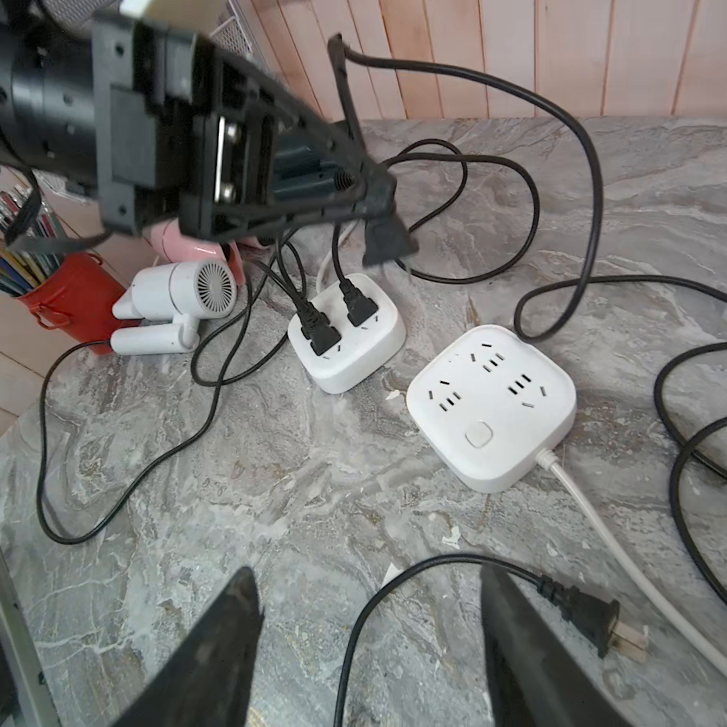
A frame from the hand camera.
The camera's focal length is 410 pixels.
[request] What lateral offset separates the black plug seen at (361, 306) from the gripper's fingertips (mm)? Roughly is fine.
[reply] 13 millimeters to the left.
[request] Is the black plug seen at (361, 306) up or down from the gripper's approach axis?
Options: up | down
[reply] down
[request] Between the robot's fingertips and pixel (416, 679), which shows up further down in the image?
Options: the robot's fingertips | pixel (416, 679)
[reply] pixel (416, 679)
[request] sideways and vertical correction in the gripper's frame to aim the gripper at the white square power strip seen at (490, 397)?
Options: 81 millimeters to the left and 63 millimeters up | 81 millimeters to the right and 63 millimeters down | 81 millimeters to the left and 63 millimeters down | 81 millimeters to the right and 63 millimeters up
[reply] 81 millimeters to the right and 63 millimeters down
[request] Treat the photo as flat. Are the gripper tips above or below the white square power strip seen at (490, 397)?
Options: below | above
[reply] below
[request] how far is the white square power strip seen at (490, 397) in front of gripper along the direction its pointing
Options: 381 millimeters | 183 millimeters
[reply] 183 millimeters
